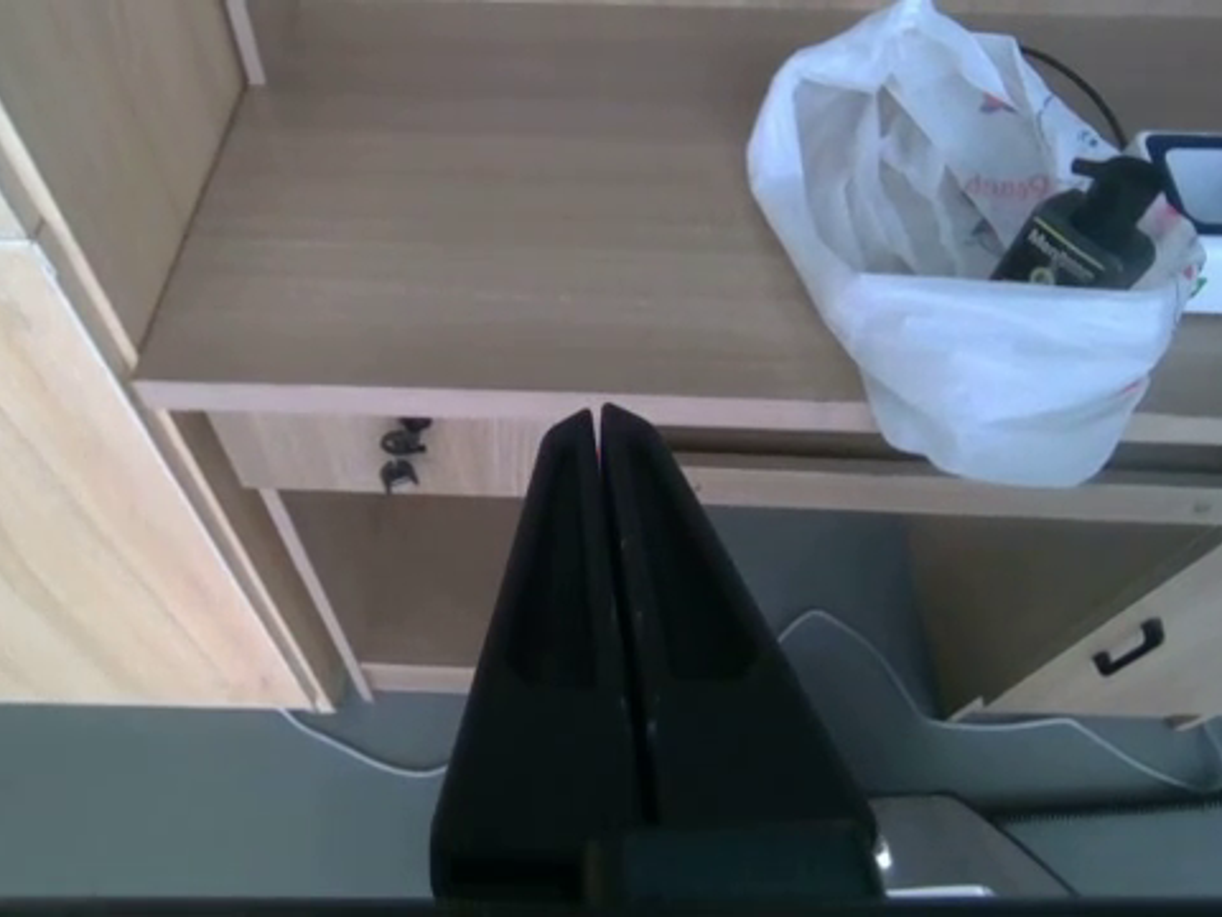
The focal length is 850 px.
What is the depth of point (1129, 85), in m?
0.754
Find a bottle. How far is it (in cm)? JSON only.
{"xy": [1083, 245], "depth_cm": 48.7}
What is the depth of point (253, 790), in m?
1.125
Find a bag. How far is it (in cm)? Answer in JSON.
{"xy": [917, 138], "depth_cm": 66.0}
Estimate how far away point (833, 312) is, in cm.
54.1
